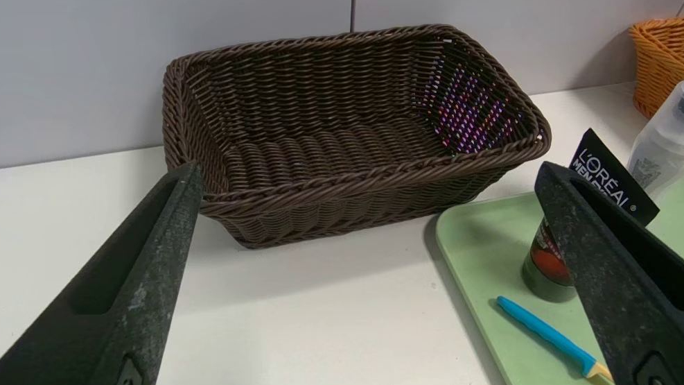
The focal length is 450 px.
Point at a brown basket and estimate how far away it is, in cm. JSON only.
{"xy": [350, 131], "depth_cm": 48.6}
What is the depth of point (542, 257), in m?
0.339
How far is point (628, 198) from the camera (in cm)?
27.3
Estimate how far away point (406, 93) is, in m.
0.489
